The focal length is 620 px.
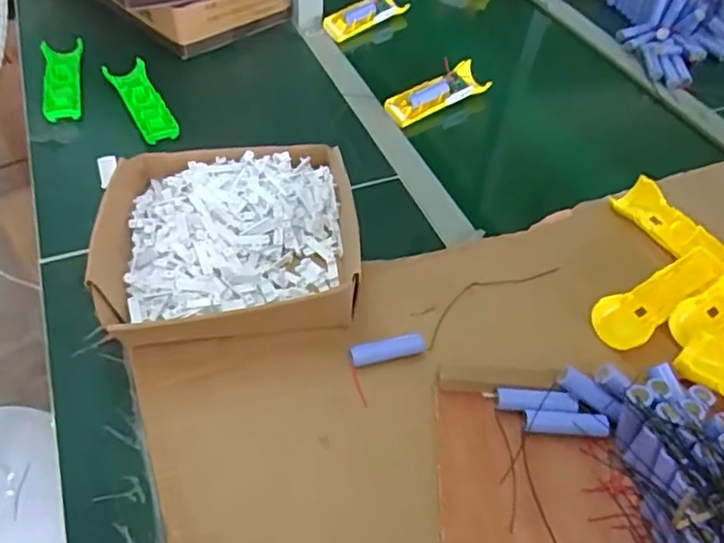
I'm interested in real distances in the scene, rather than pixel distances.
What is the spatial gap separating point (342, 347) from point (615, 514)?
253mm

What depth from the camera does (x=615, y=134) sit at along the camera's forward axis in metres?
2.107

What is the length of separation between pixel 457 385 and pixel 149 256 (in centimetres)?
30.6

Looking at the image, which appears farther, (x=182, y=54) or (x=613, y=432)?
(x=182, y=54)

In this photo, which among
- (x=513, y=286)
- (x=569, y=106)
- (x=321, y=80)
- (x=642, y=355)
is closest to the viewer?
(x=642, y=355)

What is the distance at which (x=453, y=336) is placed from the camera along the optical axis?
570mm

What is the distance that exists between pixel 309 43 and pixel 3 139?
729mm

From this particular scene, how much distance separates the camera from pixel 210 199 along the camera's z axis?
2.024 feet

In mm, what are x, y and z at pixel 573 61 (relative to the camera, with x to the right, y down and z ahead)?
(690, -687, 2018)

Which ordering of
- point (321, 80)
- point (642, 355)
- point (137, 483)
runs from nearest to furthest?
1. point (137, 483)
2. point (642, 355)
3. point (321, 80)

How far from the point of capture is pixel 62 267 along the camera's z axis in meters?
0.627

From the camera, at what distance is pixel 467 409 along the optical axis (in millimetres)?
512

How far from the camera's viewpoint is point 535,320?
0.590 metres

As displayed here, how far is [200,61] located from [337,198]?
1.315 ft

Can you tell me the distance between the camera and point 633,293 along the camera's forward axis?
59.7cm

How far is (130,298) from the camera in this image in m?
0.557

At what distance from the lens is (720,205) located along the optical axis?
0.766 m

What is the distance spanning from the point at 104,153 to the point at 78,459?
1.275 feet

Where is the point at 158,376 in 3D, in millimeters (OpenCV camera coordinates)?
(-178, 92, 541)

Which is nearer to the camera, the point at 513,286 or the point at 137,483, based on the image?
the point at 137,483

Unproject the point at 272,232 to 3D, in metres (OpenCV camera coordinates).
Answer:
(-0.091, -0.040, 0.623)

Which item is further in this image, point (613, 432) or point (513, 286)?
point (513, 286)

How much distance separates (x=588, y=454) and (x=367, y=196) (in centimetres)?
37.1
